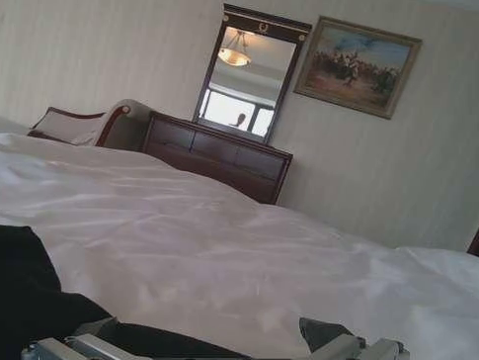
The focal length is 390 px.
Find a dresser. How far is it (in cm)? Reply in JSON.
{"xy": [249, 166], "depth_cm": 291.2}
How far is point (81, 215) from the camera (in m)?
0.482
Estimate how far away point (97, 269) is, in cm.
33.0
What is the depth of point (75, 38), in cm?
354.0
